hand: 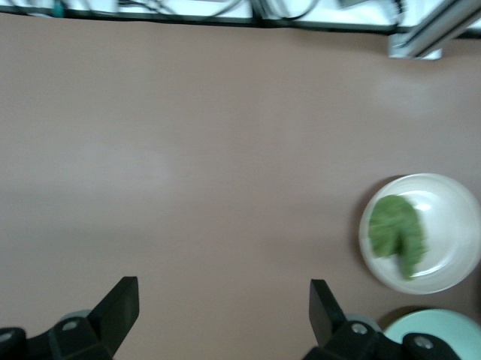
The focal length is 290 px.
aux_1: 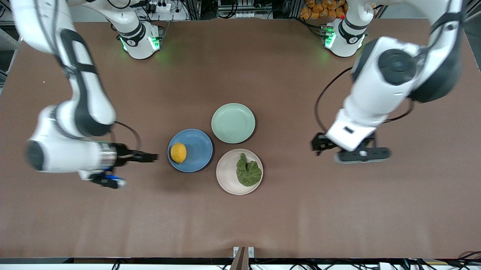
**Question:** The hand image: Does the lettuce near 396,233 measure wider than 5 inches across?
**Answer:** No

